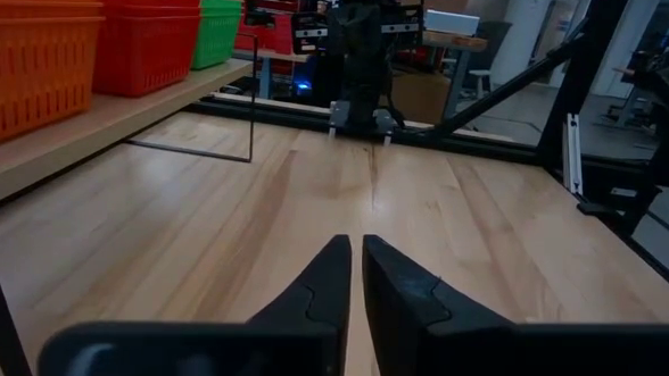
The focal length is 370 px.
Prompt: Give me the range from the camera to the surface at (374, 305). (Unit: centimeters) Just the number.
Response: 9.2

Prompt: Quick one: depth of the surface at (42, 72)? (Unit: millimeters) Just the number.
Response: 186

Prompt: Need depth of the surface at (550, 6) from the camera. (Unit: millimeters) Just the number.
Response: 4779

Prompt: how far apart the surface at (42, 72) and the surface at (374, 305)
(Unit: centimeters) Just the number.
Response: 20.7

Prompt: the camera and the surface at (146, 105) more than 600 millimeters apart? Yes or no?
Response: No.

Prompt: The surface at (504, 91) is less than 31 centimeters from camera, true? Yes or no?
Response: No.

